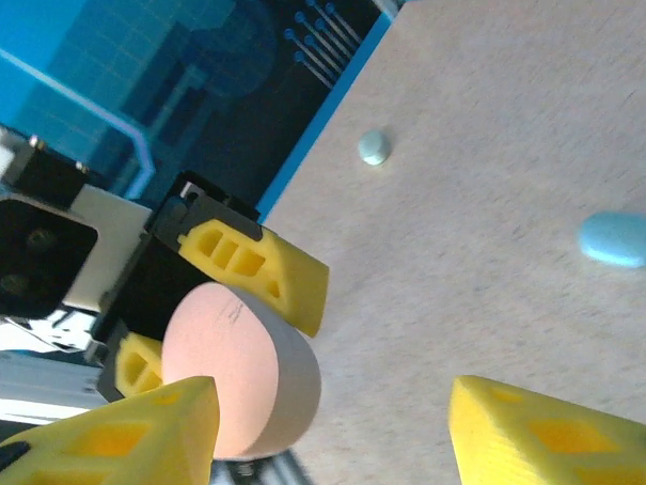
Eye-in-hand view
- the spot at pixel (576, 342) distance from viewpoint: 34.7 centimeters.
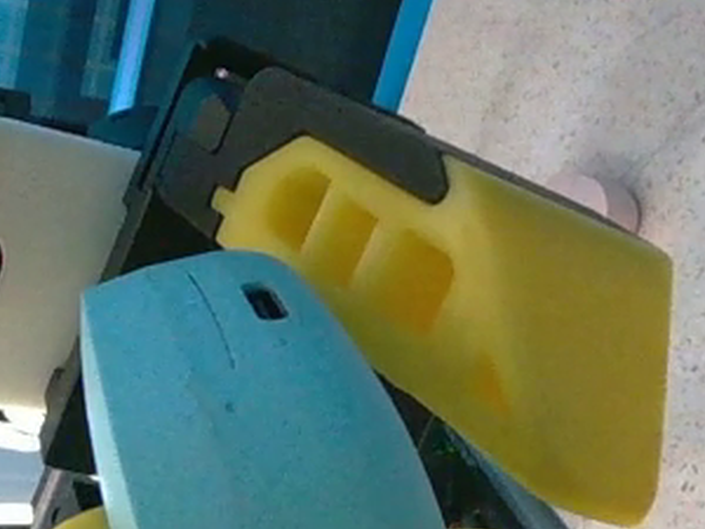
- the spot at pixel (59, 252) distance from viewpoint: 15.9 centimeters.
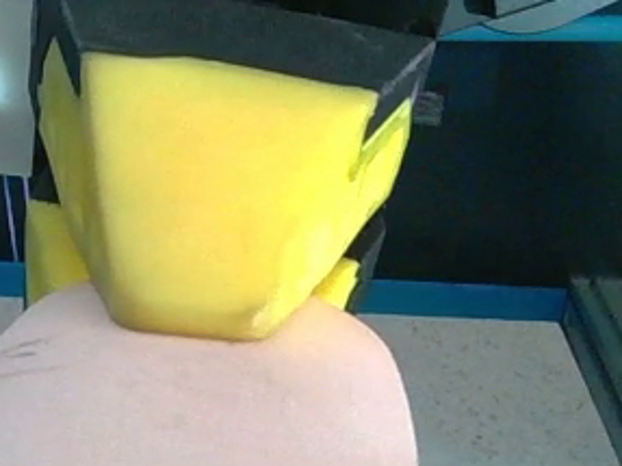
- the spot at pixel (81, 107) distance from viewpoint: 9.2 centimeters.
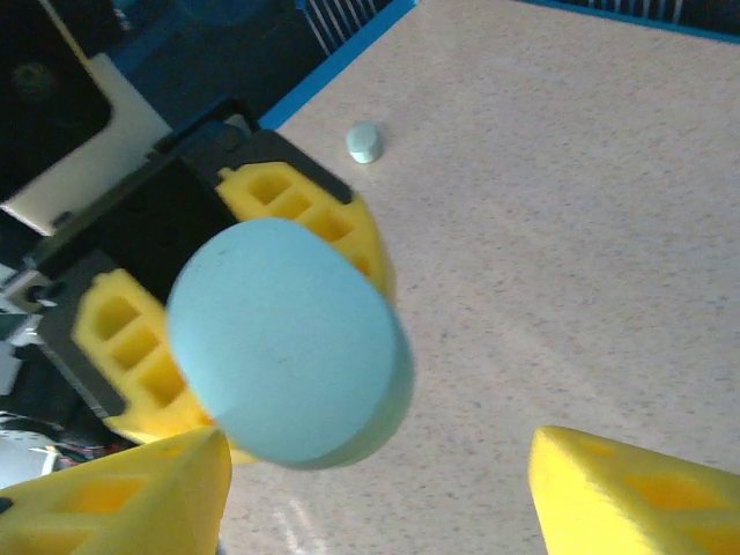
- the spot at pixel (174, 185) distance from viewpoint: 13.8 centimeters.
